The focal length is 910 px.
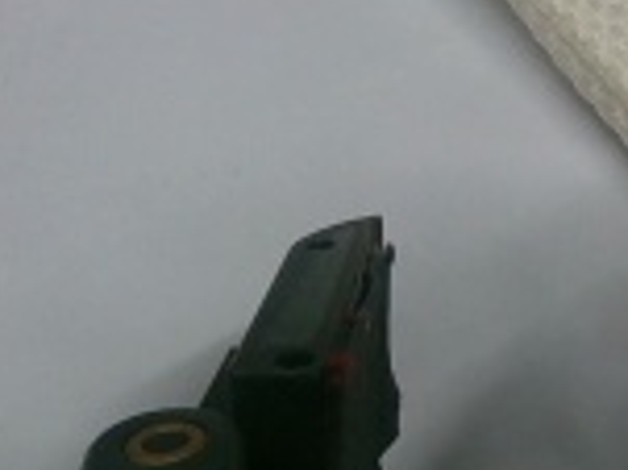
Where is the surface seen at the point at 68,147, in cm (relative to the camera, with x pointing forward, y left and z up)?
(15.6, 3.9, 1.4)

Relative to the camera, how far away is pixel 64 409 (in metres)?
0.132

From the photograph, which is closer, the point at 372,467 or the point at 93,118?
the point at 372,467

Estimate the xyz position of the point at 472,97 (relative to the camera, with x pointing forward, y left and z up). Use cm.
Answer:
(15.6, -2.8, 2.4)

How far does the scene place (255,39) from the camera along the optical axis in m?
0.166

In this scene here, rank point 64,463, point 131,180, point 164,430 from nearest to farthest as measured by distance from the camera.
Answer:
1. point 164,430
2. point 64,463
3. point 131,180

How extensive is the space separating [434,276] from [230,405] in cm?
6.8

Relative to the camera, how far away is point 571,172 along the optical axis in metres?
0.146

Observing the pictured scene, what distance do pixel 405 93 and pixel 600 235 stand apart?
0.139 ft

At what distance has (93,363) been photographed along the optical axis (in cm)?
13.5

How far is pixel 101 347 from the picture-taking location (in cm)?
13.6

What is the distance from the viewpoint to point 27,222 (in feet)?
0.489

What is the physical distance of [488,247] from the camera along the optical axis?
0.460ft

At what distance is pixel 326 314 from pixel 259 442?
1.4 cm

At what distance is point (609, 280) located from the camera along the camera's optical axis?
0.135 meters

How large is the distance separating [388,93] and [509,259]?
3.8 centimetres

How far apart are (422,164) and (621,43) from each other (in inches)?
1.59

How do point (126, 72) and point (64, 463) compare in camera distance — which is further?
point (126, 72)

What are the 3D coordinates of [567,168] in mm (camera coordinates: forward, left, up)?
(147, -42, 11)

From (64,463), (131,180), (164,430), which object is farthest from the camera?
(131,180)

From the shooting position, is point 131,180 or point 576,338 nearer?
point 576,338

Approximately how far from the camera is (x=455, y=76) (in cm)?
15.9

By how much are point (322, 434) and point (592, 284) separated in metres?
0.075
